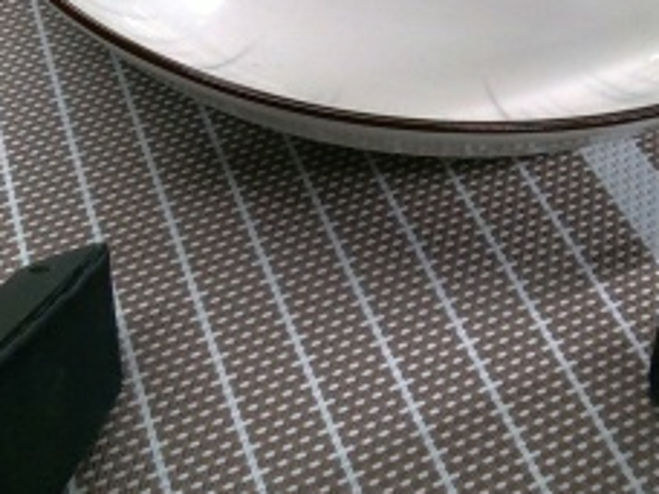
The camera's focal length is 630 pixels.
Q: how far is the white plate near (440, 27) from the surface at (391, 200) in real life
A: ~3.9 centimeters
Q: nearer the camera? the white plate near (440, 27) or the surface at (536, 460)
A: the surface at (536, 460)
Q: Is the surface at (521, 258) in excess of 20 centimeters from the lens? True or false?
A: false
Q: How far is the surface at (536, 460) located from the surface at (527, 44)?
A: ~7.7 centimeters
Q: Need depth of the surface at (527, 44) from the camera.
A: ~12.2 centimeters
Q: What's the z-distance of the surface at (163, 30) from the camera?
A: ~11.6 centimeters
Q: What's the depth of the surface at (322, 463) in this frame?
A: ~9.3 centimeters
